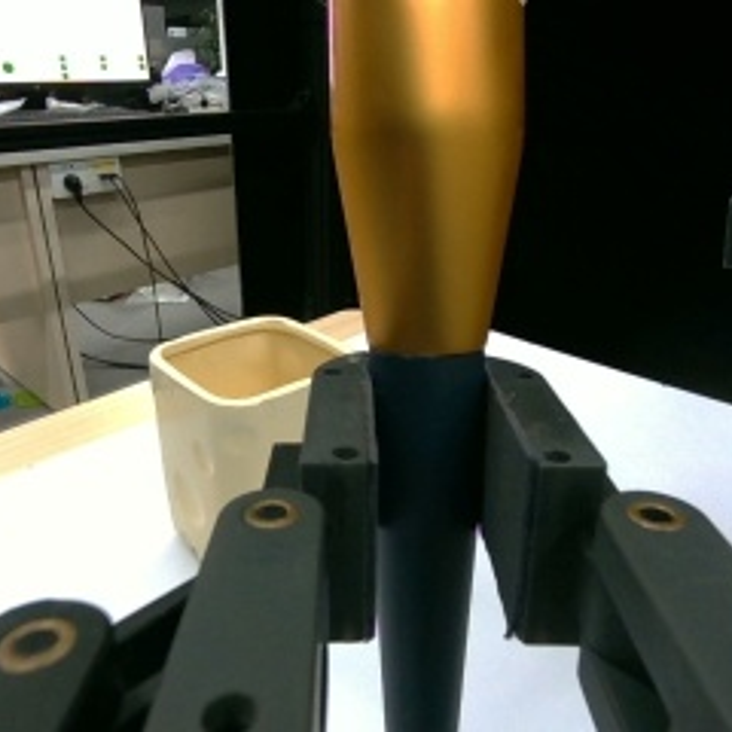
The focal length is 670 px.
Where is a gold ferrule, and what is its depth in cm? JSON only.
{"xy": [425, 53], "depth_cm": 7.3}
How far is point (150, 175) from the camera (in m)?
1.633
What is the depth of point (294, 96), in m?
1.369
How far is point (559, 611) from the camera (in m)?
0.075
